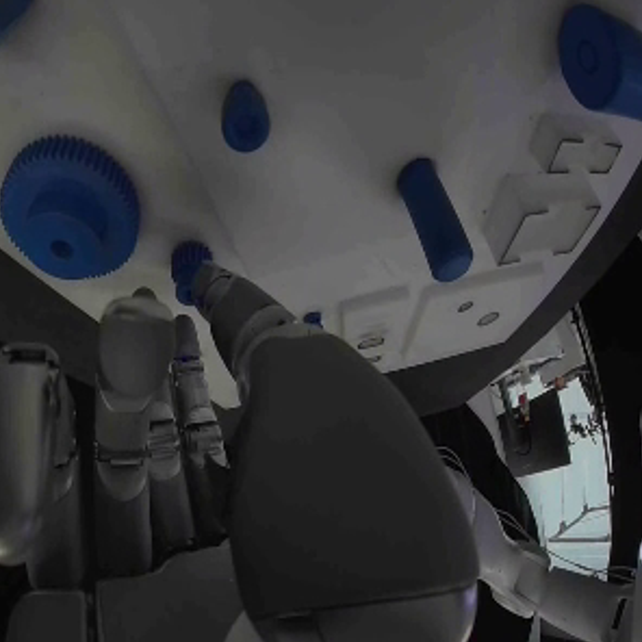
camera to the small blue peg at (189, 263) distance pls 5.0 inches, roughly.
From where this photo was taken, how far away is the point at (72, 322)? Close to 6.0 inches.
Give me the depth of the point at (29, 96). Roughly 2.1 inches from the viewpoint.
